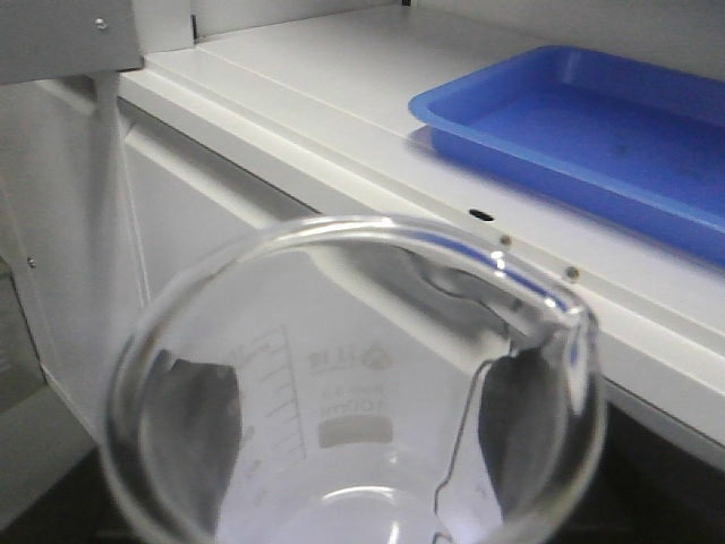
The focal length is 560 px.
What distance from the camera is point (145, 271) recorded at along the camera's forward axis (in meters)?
0.665

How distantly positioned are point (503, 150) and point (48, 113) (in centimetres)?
58.5

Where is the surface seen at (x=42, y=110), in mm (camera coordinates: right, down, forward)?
(-394, -177, 700)

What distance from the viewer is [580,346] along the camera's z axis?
95 millimetres

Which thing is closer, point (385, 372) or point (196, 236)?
point (385, 372)

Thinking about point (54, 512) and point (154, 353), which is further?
point (154, 353)

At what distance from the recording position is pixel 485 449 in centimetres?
10.8

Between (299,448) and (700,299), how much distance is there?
0.864 ft

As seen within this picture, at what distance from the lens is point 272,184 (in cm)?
42.6

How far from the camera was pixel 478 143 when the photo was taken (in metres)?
0.371

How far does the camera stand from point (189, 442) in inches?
3.67

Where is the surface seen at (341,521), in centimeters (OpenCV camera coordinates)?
(-0.4, 5.3, 11.2)

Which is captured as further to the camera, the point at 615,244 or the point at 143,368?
the point at 615,244

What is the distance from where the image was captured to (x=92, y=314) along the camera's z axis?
0.886 metres

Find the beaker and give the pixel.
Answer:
(341, 391)

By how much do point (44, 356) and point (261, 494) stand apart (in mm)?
1384

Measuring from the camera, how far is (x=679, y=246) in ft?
1.081
